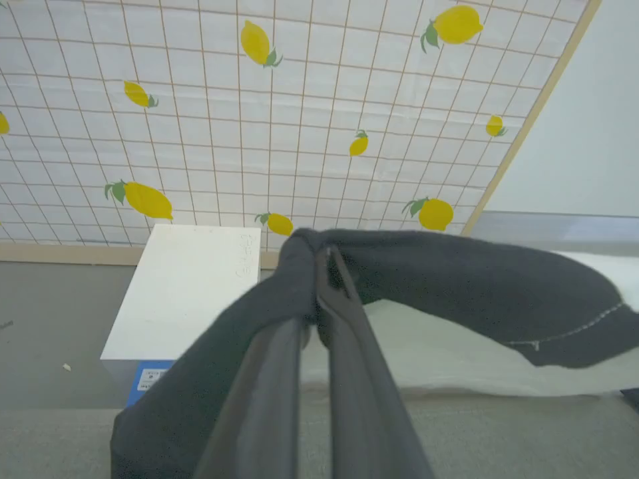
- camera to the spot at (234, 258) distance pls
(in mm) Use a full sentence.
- The z-distance from the camera to the spot at (234, 258) is 642 millimeters.
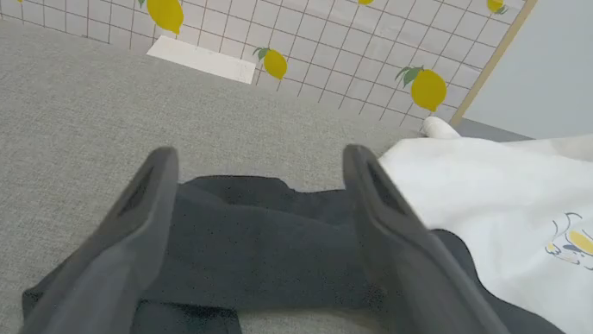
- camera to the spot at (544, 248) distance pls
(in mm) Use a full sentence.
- The z-distance from the camera to the spot at (544, 248) is 347 millimeters.
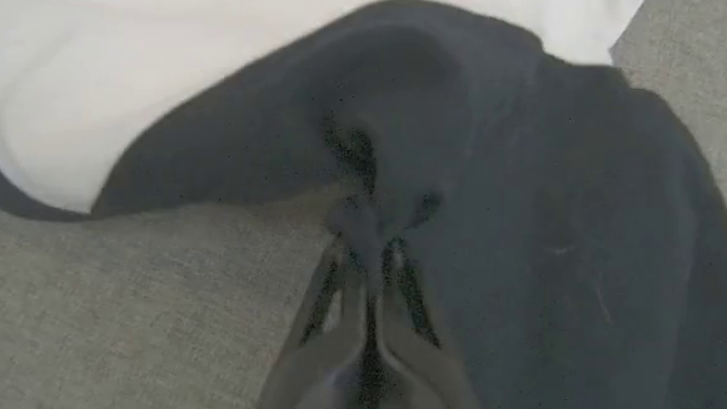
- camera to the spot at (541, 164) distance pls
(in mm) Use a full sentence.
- The z-distance from the camera to the spot at (541, 164) is 176 millimeters.
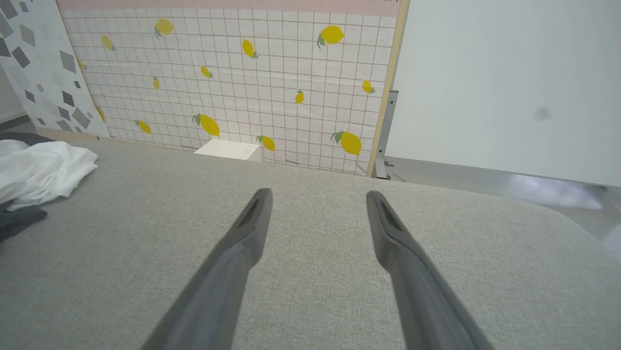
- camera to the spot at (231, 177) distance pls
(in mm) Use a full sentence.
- The z-distance from the camera to the spot at (231, 177) is 407 millimeters.
